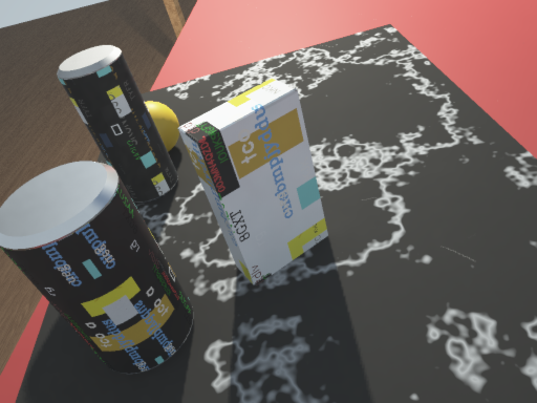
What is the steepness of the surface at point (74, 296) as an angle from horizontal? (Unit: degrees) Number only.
90

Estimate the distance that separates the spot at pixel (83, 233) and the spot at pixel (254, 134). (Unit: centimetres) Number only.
10.4

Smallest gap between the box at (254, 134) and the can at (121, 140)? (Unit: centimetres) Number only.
12.6

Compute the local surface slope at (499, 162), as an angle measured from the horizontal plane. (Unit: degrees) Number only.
0

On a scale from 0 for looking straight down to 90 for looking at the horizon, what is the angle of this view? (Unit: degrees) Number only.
51

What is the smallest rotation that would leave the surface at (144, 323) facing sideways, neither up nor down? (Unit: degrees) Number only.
0

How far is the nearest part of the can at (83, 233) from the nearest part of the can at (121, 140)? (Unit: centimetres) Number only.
11.0

